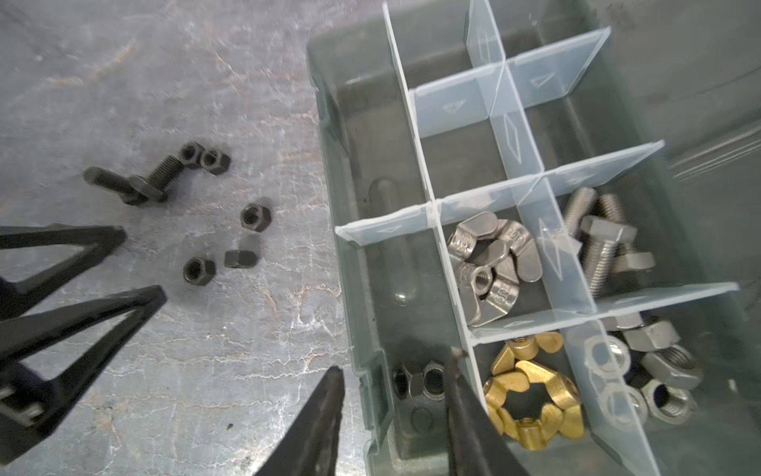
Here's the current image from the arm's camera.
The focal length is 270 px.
In the left-right direction, the black hex nut at column 239, row 258 is displaced from the claw by 116 millimetres to the left.
Looking down the gripper's axis, the fingertips are behind the black hex nut at column 239, row 258 by 117 millimetres.
